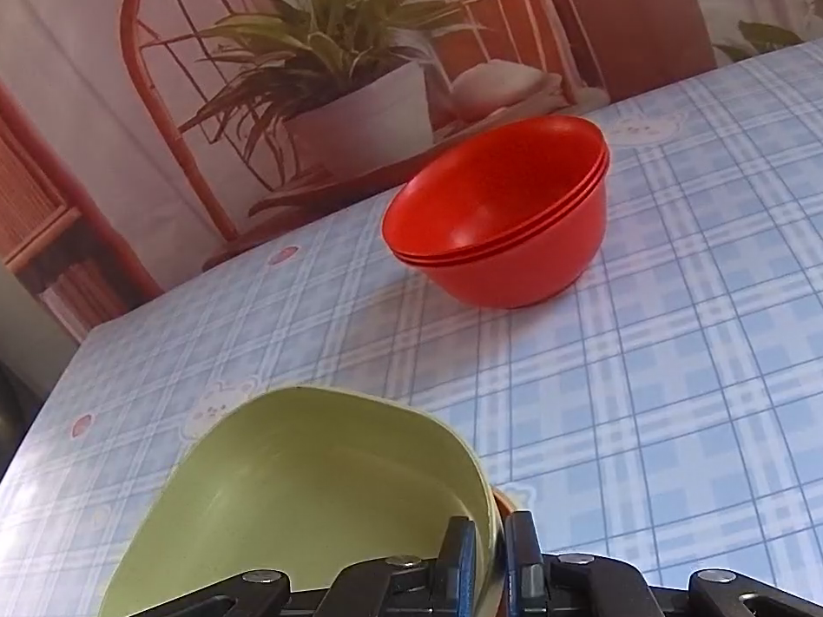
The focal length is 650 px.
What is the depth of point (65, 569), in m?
0.35
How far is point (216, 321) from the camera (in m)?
0.48
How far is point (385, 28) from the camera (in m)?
0.52
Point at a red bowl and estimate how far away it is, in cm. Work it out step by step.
Pixel: (510, 180)
Edges: (384, 241), (603, 137)
Apparent size = sqrt((603 - 384)^2 + (241 - 137)^2) = 242 px
Real size ≈ 11.9 cm
Depth = focal length * real size / apparent size = 650 * 11.9 / 242 = 32.0 cm
